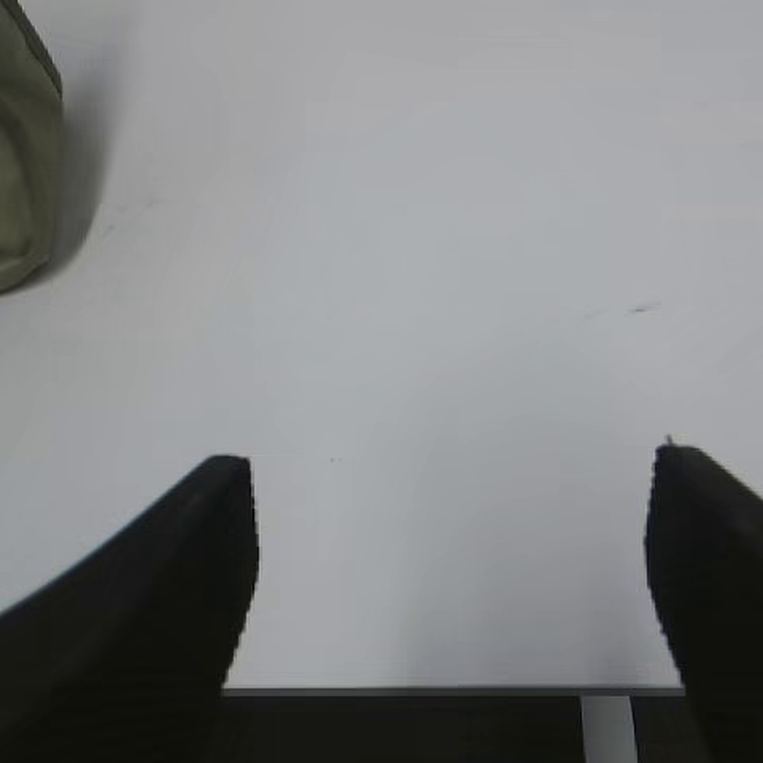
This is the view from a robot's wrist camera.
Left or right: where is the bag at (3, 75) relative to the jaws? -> Relative to the gripper, the bag at (3, 75) is on the left.
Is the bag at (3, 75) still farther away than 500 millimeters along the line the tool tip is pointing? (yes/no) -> no
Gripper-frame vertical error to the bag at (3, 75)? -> According to the wrist camera, the bag at (3, 75) sits relative to the claw's center line at 41 millimeters up.
